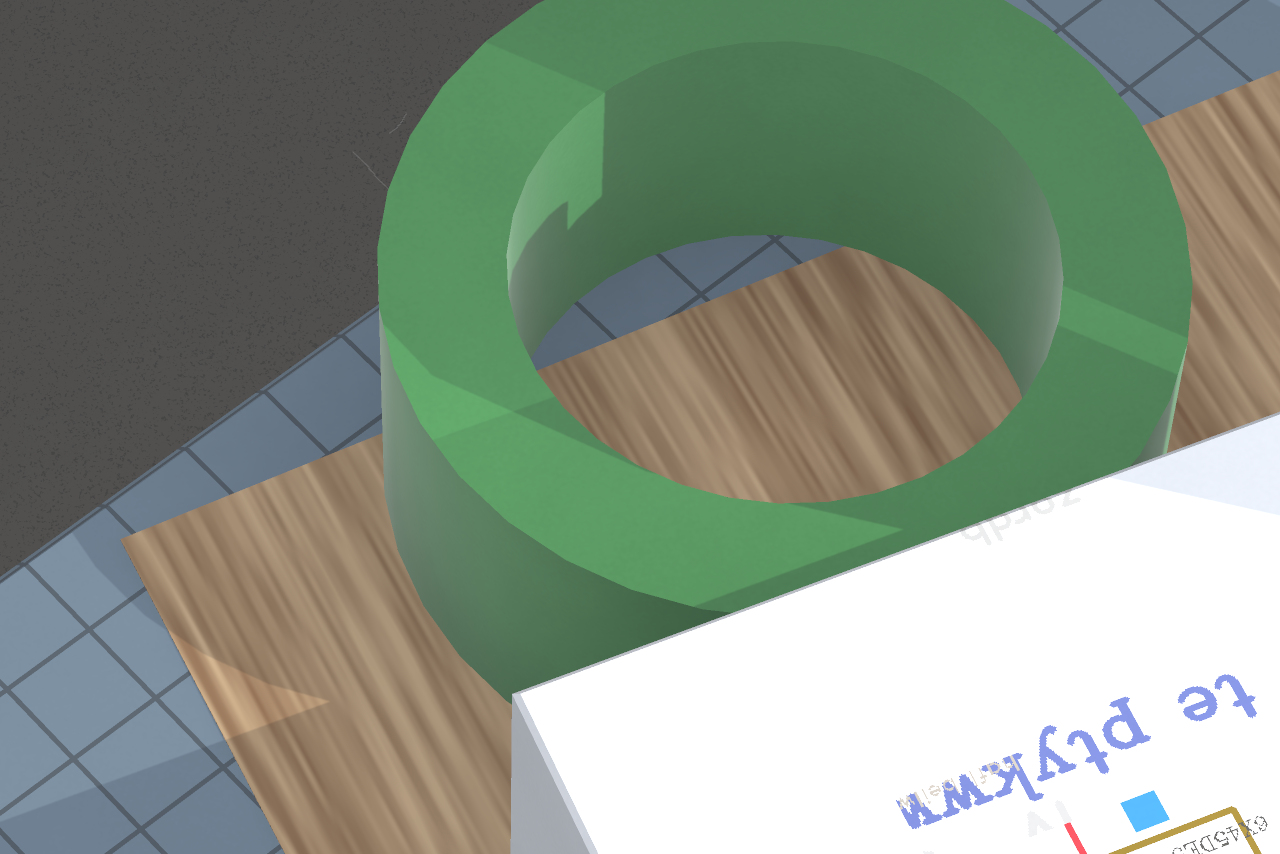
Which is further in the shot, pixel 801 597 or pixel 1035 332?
pixel 1035 332

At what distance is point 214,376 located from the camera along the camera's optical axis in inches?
74.35

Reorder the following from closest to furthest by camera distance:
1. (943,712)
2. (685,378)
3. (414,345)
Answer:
(943,712), (414,345), (685,378)

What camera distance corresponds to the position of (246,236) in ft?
6.296

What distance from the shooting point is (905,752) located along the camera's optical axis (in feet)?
2.329

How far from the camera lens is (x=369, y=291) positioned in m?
1.908

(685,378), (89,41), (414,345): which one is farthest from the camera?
(89,41)

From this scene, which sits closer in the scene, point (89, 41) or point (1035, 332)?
point (1035, 332)

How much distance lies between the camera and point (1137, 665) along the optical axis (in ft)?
2.353

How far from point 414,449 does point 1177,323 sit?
105mm

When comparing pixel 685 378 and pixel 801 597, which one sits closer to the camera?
pixel 801 597

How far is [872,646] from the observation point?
0.718 meters

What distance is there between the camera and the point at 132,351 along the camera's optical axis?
6.211ft

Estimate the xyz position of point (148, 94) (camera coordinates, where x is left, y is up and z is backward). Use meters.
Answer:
(0.168, 0.114, -1.949)

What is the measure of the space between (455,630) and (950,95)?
102 millimetres

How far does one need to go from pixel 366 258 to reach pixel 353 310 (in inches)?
0.84

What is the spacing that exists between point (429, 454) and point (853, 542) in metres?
0.059

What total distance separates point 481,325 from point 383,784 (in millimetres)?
67

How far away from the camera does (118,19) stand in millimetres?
1966

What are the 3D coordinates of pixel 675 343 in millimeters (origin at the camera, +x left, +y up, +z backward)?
(-5, 12, -829)

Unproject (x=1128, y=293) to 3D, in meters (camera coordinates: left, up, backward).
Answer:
(-0.067, 0.018, -0.777)

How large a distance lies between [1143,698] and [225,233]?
1.225m

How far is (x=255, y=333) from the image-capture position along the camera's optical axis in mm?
1898
